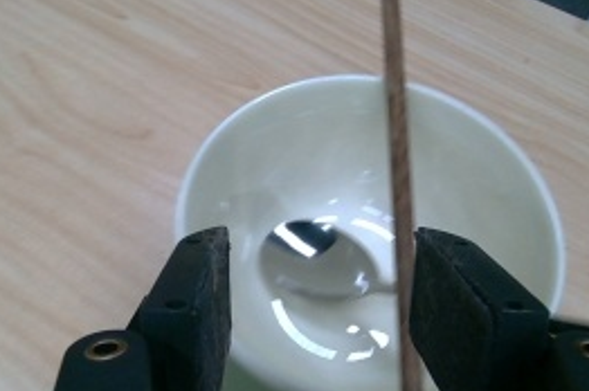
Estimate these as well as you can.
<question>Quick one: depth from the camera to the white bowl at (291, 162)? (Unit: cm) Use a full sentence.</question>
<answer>The white bowl at (291, 162) is at a depth of 20.2 cm.</answer>
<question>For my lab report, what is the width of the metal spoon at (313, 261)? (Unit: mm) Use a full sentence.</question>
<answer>A gripper closing on the metal spoon at (313, 261) needs an opening of about 44 mm.</answer>
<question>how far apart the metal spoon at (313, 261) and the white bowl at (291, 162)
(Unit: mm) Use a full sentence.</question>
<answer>The white bowl at (291, 162) lies at a distance from the metal spoon at (313, 261) of about 42 mm.</answer>
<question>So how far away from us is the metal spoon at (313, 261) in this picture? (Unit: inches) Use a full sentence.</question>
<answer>In this image, the depth of the metal spoon at (313, 261) is roughly 7.7 in.</answer>
